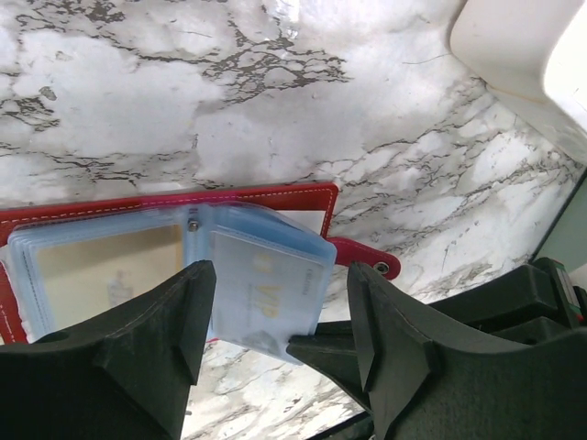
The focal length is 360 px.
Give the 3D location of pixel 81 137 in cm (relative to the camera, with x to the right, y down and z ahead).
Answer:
(-7.8, -3.1, 12.9)

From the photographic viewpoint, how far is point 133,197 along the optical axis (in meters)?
0.151

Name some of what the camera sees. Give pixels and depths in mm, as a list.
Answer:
- thin pale-blue card (266,293): 179 mm
- stitched red card holder (229,195): 172 mm

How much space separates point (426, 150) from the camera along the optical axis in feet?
0.750

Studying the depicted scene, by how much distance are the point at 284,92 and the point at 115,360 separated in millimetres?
128

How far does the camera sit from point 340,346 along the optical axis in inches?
6.98

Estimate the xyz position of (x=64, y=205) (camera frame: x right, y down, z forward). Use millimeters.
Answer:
(-91, -7, 139)

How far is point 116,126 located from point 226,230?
0.061 meters

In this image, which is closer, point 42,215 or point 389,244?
point 42,215

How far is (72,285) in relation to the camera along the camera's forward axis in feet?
0.497

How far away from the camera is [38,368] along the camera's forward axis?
0.155 feet

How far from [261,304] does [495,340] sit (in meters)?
0.130

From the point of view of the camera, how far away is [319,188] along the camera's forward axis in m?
0.200

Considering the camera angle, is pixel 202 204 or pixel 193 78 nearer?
pixel 193 78

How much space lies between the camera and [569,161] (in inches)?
13.44

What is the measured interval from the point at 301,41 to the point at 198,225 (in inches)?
3.63

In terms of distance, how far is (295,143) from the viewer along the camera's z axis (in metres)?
0.177
